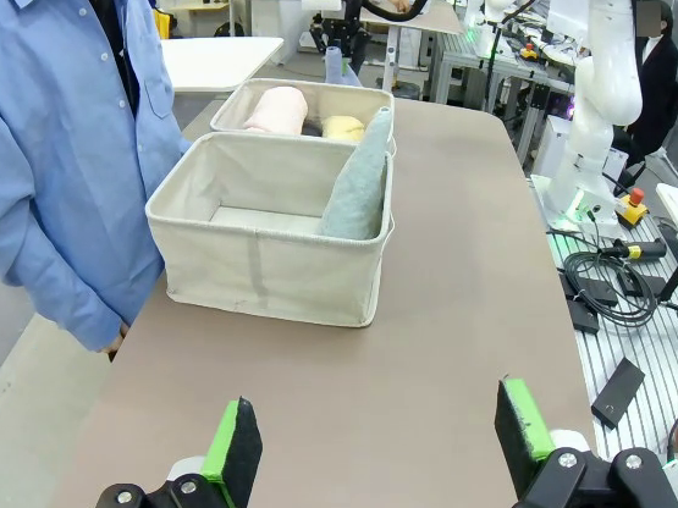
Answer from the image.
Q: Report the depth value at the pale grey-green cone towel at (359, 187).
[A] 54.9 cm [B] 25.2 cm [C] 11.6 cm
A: A
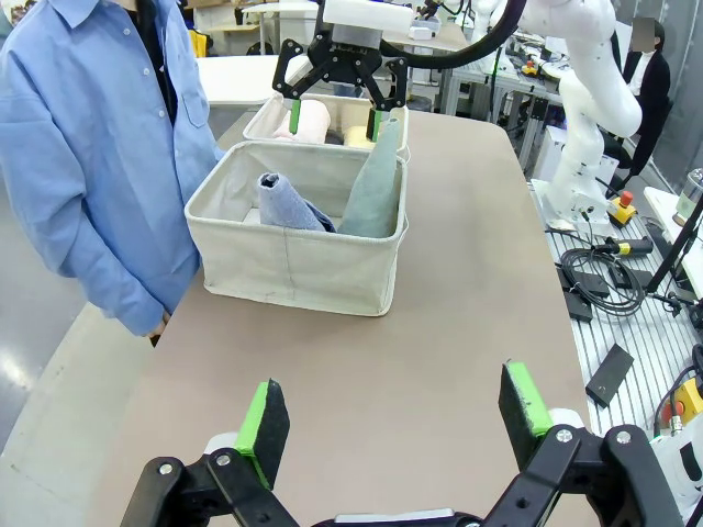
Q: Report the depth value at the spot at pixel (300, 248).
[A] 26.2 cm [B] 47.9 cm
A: B
